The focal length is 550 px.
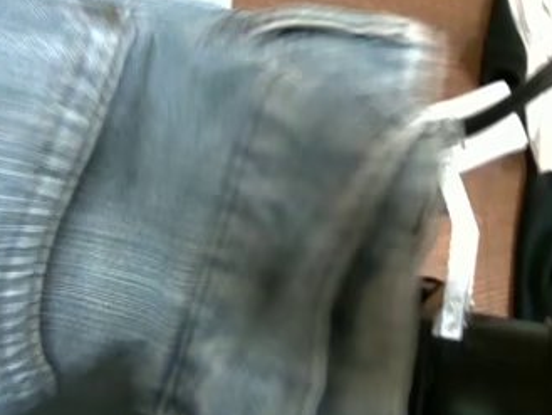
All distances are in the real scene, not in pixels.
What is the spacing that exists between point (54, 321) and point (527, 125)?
0.983 feet

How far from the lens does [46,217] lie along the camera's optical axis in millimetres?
191

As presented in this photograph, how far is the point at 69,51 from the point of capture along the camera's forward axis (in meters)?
0.195

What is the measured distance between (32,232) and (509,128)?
294 millimetres

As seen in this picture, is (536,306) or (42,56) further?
(536,306)

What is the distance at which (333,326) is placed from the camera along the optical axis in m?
0.137

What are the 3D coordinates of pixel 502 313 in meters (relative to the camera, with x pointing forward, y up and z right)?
(0.343, -0.070, 0.148)

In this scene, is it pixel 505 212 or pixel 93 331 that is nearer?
pixel 93 331

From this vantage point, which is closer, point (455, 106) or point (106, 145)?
point (106, 145)

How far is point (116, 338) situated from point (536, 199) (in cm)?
28.8

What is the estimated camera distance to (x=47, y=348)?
0.191m

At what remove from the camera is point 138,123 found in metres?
0.194

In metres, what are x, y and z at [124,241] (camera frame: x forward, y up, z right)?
(0.187, -0.011, -0.048)

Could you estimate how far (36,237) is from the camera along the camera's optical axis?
19.0cm

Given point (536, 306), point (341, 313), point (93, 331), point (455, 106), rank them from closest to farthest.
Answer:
point (341, 313) → point (93, 331) → point (455, 106) → point (536, 306)

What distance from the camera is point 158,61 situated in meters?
0.198

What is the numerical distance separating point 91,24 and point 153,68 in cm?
2.7

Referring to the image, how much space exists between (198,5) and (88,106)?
0.214ft

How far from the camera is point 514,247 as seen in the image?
352mm

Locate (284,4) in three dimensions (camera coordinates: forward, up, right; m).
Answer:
(0.259, 0.097, 0.004)

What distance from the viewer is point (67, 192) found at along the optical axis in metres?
0.194

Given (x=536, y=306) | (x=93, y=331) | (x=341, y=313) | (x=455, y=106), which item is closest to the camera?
(x=341, y=313)
